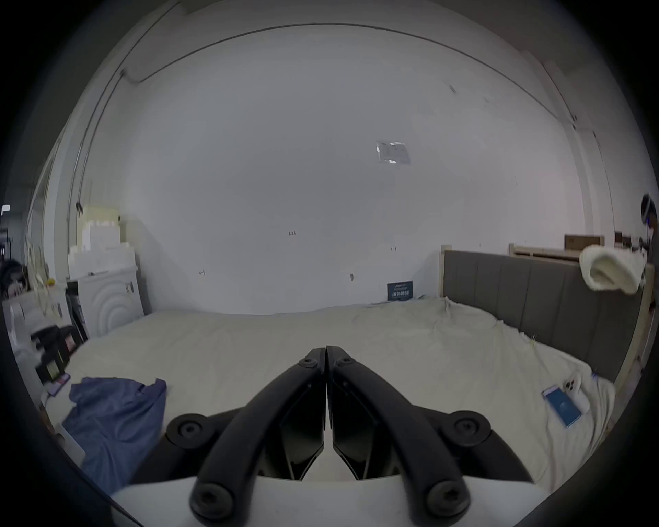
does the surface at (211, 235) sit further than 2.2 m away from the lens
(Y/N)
N
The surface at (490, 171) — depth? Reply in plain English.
Along the camera's viewing axis, the surface at (490, 171) is 1.097 m out.
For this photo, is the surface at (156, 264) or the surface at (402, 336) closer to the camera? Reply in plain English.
Comparing the surface at (156, 264) and the surface at (402, 336), the smaller distance from the camera belongs to the surface at (402, 336).
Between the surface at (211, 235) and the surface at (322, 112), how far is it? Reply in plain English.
A straight line from the surface at (322, 112) to the surface at (211, 235) would be 1.076 m long.
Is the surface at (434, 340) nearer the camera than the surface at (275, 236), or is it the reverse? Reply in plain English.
In the comparison between the surface at (434, 340) and the surface at (275, 236), the closer to the camera is the surface at (434, 340).
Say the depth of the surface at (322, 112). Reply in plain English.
The surface at (322, 112) appears at a camera distance of 1.028 m.
